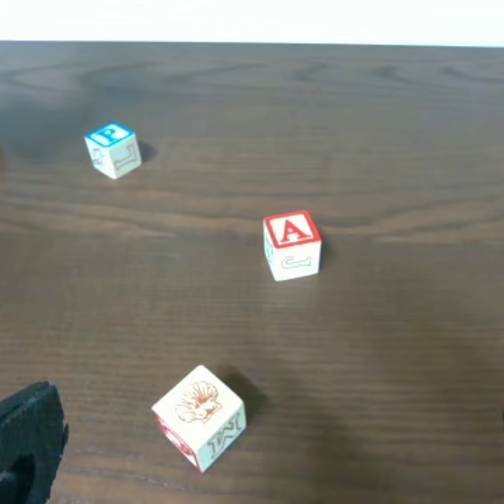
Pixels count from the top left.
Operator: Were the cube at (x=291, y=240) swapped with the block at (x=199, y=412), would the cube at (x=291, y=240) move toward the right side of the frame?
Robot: No.
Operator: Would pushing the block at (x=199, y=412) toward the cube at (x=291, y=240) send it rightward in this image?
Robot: Yes.
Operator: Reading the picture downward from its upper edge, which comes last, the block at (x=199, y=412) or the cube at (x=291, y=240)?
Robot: The block.
